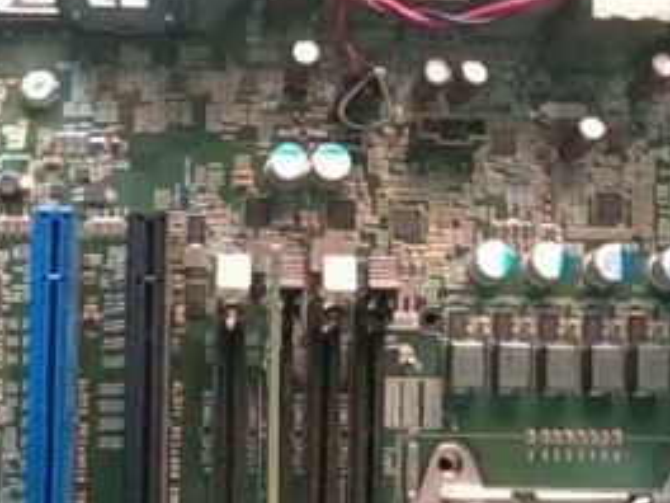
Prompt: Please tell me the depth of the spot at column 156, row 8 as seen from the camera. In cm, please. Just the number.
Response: 22.1

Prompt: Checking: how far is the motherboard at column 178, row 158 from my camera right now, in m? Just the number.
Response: 0.227

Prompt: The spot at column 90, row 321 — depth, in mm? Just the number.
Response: 217

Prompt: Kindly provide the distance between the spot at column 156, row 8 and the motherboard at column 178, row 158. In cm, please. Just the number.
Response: 3.2

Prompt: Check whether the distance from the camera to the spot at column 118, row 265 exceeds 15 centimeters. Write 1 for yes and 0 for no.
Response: 1

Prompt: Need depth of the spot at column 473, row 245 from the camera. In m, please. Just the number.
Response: 0.232

